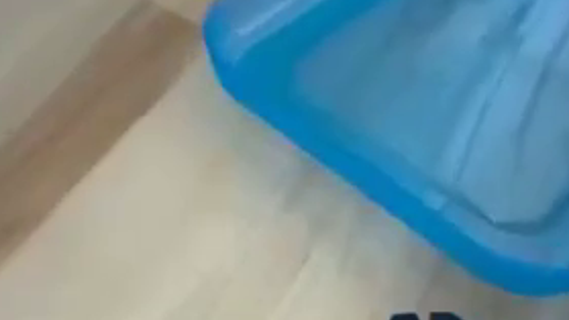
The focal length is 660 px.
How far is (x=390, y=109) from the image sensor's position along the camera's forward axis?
210 millimetres

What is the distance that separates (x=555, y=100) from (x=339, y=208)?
0.282 ft

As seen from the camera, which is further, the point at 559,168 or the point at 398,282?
the point at 559,168

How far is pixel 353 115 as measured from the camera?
20.7 cm

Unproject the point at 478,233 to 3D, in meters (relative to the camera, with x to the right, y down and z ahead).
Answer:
(0.054, 0.020, 0.177)

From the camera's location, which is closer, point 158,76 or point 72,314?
point 72,314

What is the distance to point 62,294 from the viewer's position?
0.175m

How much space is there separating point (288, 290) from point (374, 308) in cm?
2.4

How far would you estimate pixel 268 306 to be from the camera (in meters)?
0.174

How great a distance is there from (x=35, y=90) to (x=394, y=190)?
0.366 ft

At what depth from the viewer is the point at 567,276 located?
172 millimetres

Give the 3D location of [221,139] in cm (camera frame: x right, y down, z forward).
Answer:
(-1.8, -0.6, 20.3)

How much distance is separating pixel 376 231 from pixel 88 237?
7.9 cm

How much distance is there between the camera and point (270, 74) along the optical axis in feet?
0.687

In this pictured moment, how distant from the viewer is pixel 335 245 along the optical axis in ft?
0.605

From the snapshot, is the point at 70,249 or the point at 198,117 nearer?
the point at 70,249

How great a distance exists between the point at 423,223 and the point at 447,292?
0.021 metres

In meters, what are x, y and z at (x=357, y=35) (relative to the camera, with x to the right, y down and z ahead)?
(0.025, -0.042, 0.227)

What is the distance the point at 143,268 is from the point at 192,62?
72mm

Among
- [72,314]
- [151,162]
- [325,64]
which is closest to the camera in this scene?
[72,314]

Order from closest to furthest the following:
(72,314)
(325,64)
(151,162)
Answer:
(72,314)
(151,162)
(325,64)

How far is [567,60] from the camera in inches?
8.94

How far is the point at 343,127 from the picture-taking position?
203 mm
